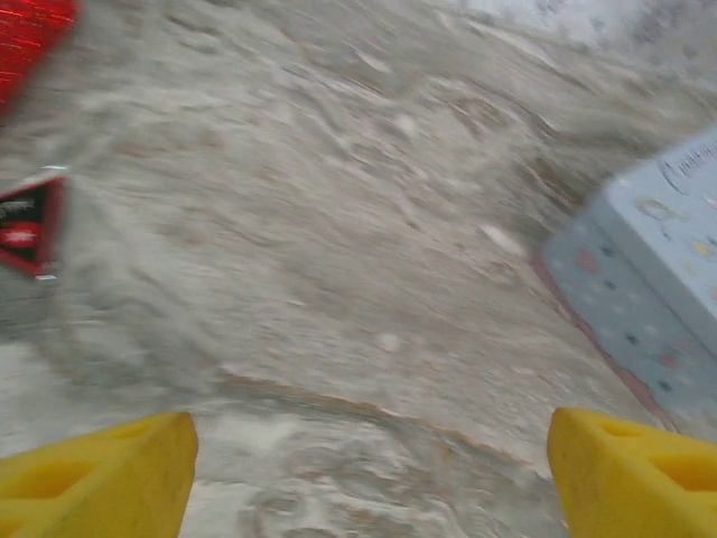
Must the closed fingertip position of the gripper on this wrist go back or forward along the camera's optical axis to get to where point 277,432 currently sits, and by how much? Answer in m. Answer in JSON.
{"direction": "forward", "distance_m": 0.111}

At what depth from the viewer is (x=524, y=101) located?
1.248ft

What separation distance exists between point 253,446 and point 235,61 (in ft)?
0.86

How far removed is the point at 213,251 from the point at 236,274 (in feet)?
0.06

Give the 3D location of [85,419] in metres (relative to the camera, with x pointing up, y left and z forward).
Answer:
(-0.065, 0.120, 0.187)

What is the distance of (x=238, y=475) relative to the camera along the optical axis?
0.19 metres

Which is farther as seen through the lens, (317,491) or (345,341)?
(345,341)

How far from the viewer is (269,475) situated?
194 millimetres

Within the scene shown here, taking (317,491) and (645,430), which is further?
(317,491)

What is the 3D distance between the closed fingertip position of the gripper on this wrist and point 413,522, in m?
0.14

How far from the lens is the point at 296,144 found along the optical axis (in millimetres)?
292

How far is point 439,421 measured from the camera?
225 mm

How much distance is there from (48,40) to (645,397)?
41.7 centimetres

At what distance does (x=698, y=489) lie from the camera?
0.07 metres

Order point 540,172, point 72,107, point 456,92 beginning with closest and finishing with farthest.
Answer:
point 72,107 → point 540,172 → point 456,92

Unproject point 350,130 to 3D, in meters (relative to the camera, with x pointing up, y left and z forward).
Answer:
(0.098, 0.010, 0.310)

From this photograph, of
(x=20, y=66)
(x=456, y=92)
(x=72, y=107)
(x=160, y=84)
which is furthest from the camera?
(x=456, y=92)

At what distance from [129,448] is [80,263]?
0.18 m

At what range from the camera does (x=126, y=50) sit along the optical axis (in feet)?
0.97

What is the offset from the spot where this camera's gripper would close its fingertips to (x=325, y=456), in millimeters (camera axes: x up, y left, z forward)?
(-52, 19, 111)

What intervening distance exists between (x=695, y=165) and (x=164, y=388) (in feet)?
1.04

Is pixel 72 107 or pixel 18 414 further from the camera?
pixel 72 107

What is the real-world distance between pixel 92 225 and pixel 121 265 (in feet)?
0.09

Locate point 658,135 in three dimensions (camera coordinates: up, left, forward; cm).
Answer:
(12.6, -27.6, 40.8)

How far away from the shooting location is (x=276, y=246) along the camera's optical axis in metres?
0.25

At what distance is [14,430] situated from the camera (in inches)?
7.05

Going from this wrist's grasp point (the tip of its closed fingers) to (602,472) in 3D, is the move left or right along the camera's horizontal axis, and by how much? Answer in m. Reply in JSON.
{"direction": "right", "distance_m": 0.039}
